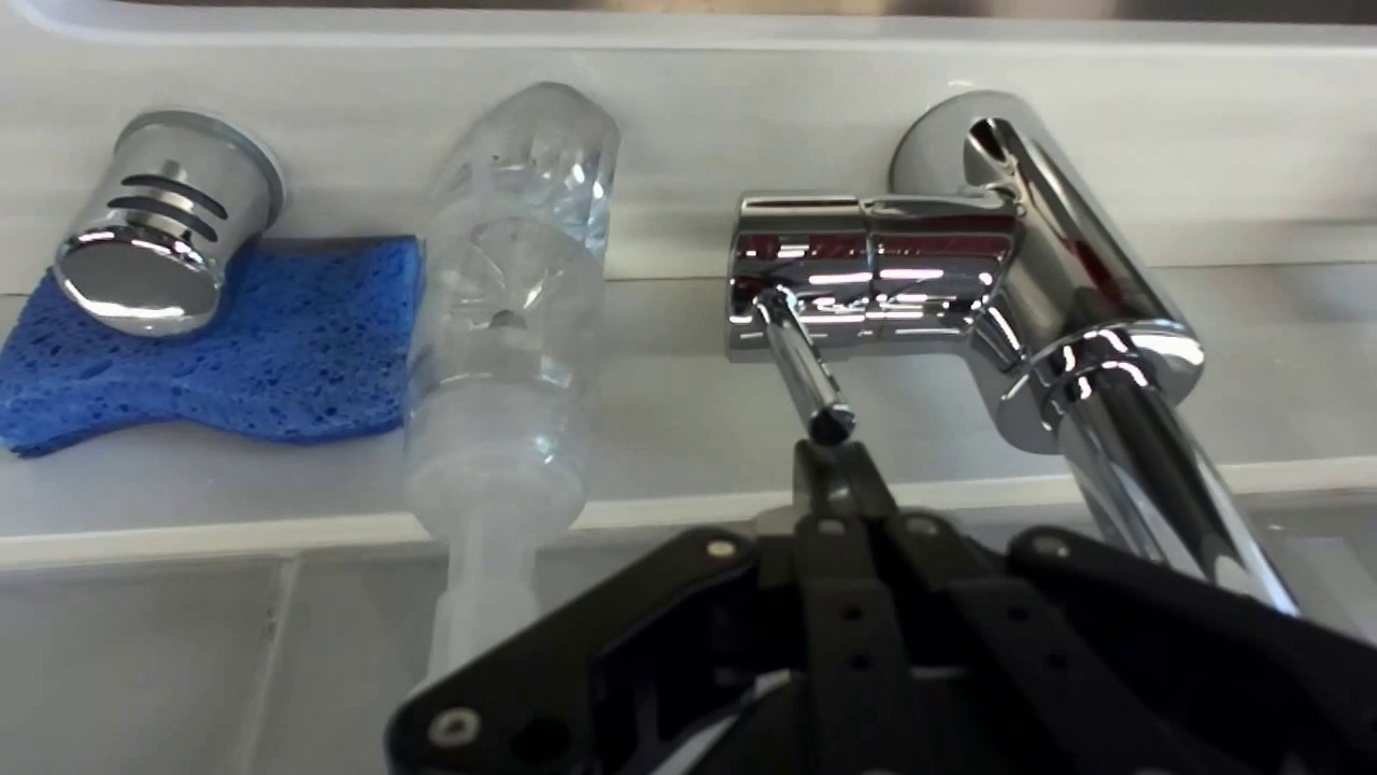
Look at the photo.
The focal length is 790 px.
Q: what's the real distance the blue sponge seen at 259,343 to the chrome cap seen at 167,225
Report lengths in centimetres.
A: 4.1 centimetres
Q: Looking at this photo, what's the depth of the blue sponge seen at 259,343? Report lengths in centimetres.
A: 23.4 centimetres
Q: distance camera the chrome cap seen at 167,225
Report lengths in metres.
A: 0.208 metres
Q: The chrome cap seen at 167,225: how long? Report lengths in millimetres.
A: 69 millimetres
